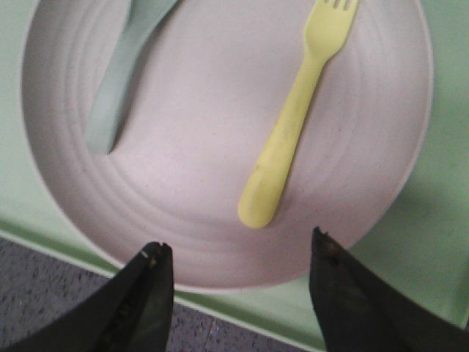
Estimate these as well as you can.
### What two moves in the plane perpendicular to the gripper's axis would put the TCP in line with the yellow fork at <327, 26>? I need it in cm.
5.4 cm to the right, 7.4 cm up

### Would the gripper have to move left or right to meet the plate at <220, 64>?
Left

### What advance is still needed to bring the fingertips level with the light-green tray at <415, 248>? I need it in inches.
3.7 in

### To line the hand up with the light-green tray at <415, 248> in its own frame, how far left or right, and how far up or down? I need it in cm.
10.8 cm to the right, 5.3 cm down

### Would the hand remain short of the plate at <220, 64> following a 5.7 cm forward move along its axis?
Yes

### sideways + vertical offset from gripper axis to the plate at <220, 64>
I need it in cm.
1.1 cm to the left, 5.2 cm up

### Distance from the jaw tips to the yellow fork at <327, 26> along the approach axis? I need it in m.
0.137 m

